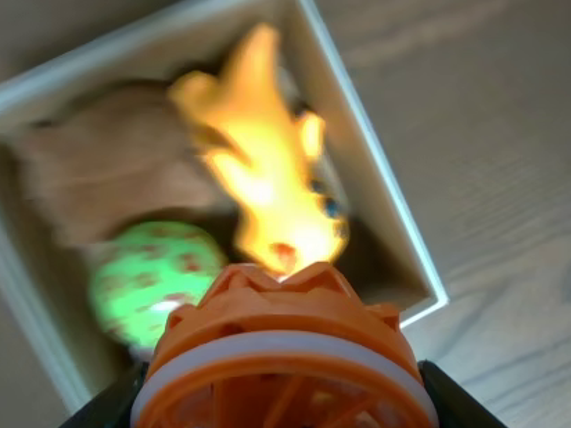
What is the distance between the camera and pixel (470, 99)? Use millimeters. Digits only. 334
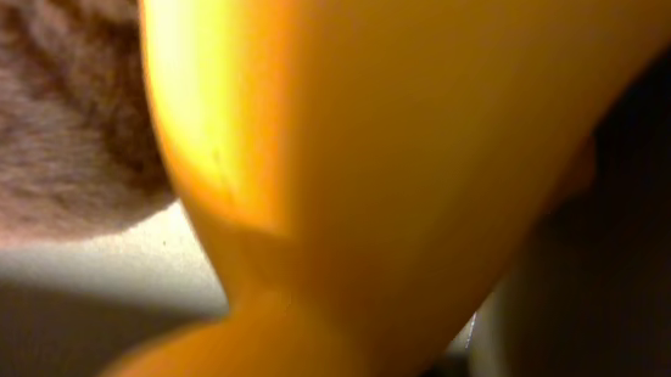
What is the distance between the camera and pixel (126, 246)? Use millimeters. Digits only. 129
